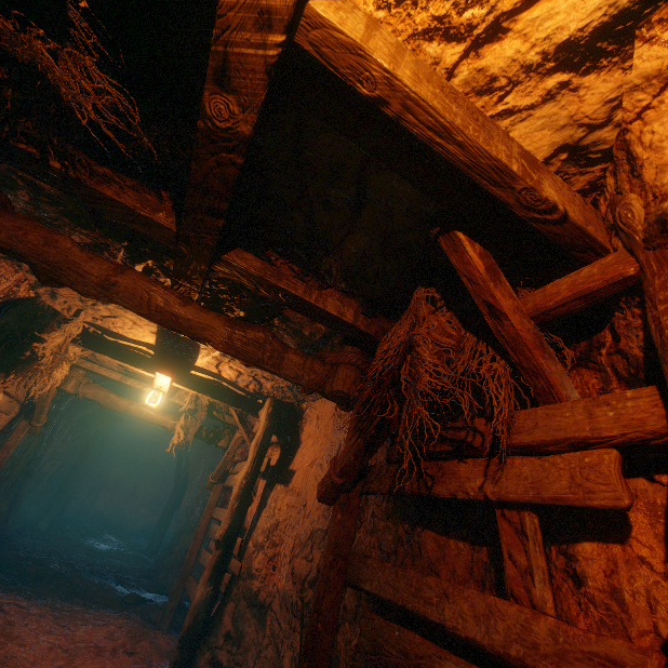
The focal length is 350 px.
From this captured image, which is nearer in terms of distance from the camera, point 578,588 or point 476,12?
point 476,12

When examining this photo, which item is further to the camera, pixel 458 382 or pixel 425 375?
pixel 458 382

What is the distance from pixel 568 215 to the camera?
179 cm

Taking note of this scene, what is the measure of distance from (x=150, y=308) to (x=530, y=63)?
122 inches

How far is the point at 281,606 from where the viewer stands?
4.46 metres

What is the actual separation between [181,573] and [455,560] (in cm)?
717

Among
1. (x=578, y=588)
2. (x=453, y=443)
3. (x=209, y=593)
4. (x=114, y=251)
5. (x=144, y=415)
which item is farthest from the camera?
(x=144, y=415)

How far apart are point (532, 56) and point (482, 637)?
277 cm

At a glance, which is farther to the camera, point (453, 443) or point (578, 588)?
point (453, 443)

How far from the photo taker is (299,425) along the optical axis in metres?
6.73

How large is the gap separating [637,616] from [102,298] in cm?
396

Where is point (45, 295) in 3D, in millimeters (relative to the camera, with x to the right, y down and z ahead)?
(-4487, -597, 5372)

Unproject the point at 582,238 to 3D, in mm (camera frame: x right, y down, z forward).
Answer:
(1338, -516, 1870)

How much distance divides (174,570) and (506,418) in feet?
37.3

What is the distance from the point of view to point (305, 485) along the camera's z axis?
18.5 feet

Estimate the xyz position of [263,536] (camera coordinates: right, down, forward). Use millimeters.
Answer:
(-1137, 3255, 5551)

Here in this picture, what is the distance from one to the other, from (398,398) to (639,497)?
1.46 metres

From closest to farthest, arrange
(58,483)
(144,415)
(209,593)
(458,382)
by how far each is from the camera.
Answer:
(458,382), (209,593), (144,415), (58,483)

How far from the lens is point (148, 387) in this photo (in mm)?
7935

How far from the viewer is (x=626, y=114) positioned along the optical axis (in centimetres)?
164

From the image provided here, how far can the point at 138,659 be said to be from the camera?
18.4ft

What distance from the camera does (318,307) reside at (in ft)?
10.5

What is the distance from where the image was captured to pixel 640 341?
5.73 ft
